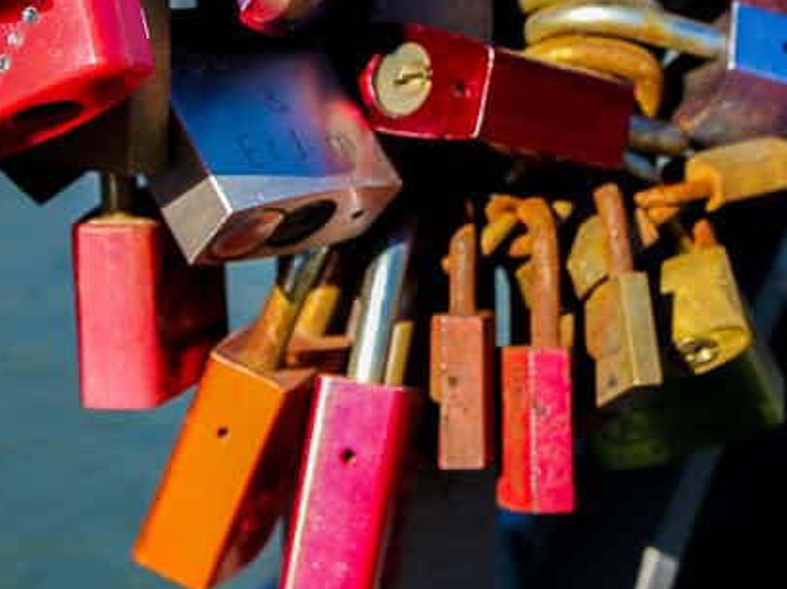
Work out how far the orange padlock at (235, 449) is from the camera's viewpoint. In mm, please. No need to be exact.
497 mm.
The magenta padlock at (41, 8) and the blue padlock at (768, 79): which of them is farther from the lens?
The blue padlock is deeper.
